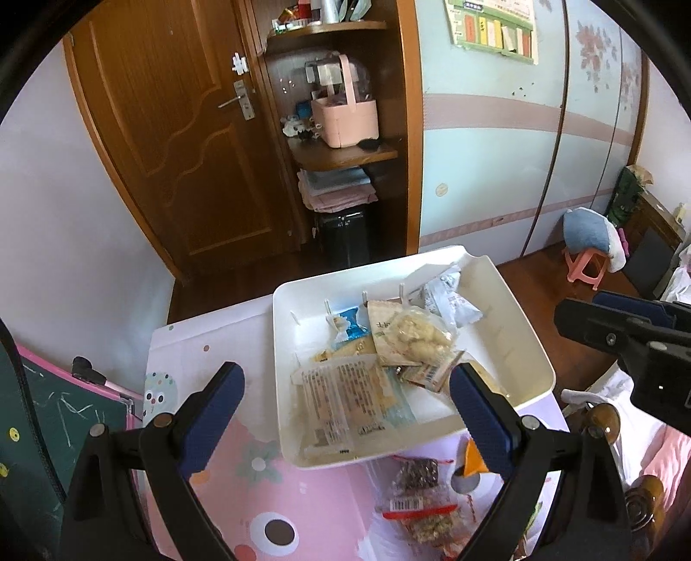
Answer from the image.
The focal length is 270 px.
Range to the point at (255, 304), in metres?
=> The depth is 0.463 metres.
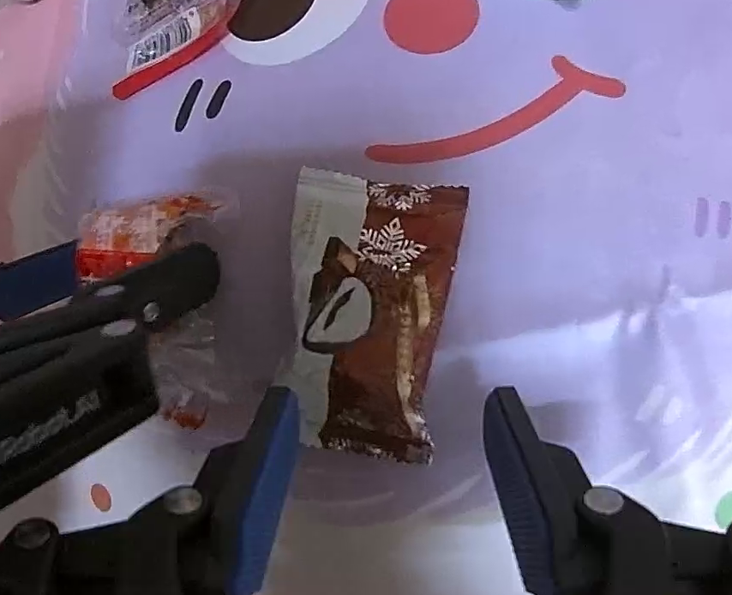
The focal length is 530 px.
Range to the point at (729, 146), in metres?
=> The depth is 0.126 metres.
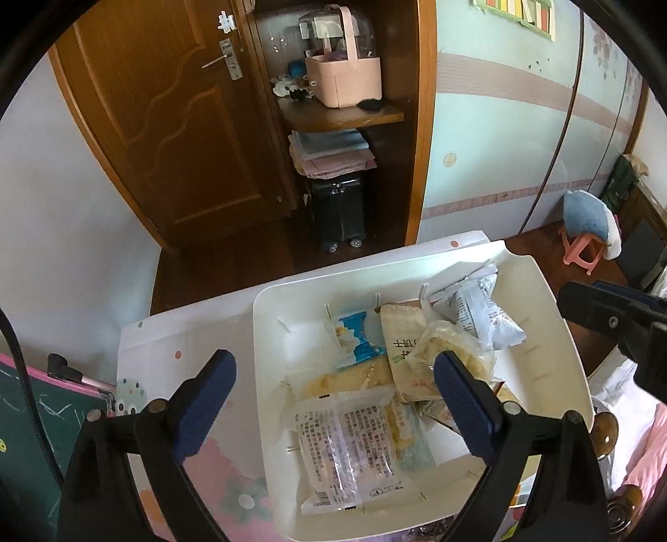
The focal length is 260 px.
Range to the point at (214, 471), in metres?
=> The depth is 0.223 metres.
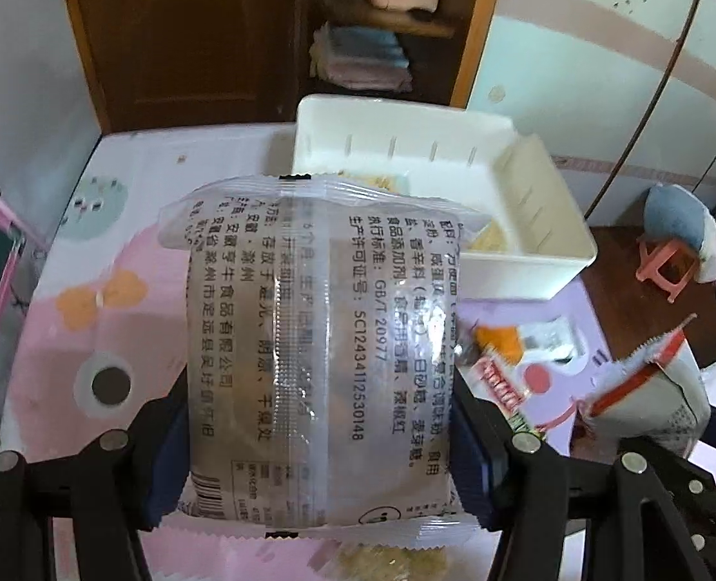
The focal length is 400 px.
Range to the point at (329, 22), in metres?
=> The depth is 1.153 metres.
